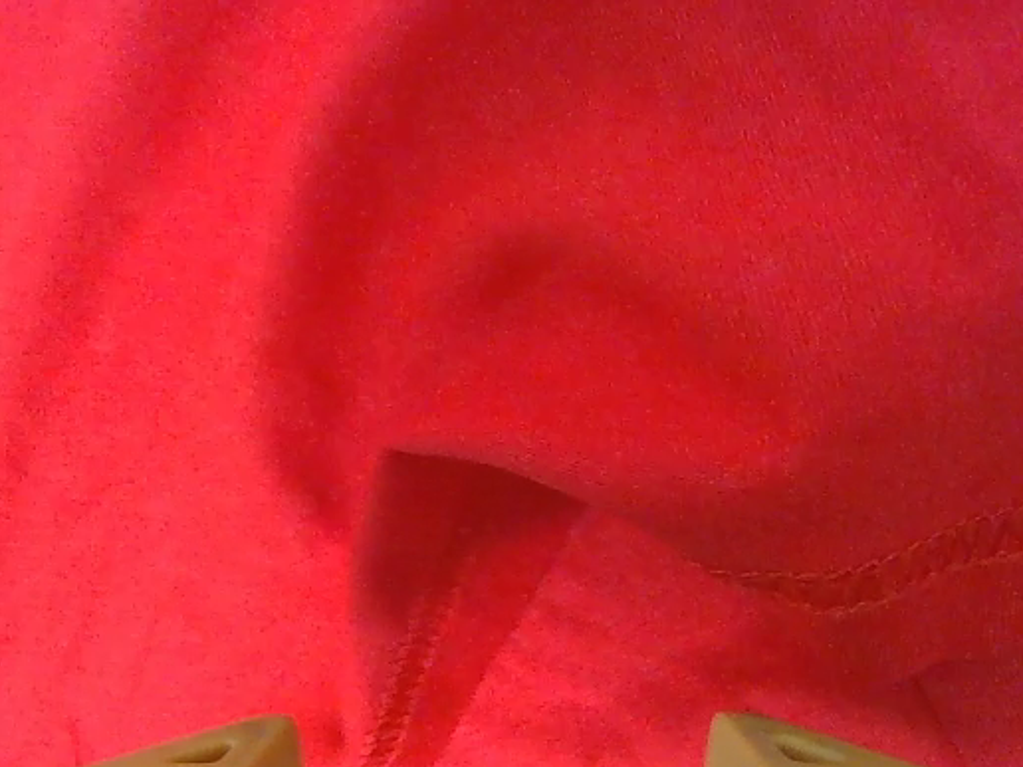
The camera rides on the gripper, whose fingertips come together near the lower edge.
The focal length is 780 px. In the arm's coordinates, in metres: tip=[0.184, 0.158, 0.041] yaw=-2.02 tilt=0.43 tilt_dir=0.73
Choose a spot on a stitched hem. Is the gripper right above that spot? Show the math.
Stitched hem: pixel (901, 565)
Where the gripper would land: (587, 630)
Gap right in the image ≈ 0.042 m
Gap up in the image ≈ 0.019 m
Image right, in the arm's axes = (cos(yaw), sin(yaw)) = (cos(-2.02), sin(-2.02)) = (-0.434, -0.901)
Image up, in the arm's axes = (-sin(yaw), cos(yaw)) = (0.901, -0.434)
Move = gap right · image right + gap up · image up = 0.042 · (-0.434, -0.901) + 0.019 · (0.901, -0.434) = (-0.001, -0.046) m
Target = tip + move = (0.184, 0.158) + (-0.001, -0.046) = (0.183, 0.112) m
Length of the move = √((-0.001)² + (-0.046)²) = 0.046 m
Lined up (within 0.02 m)? 0.046 ≥ 0.02, so no
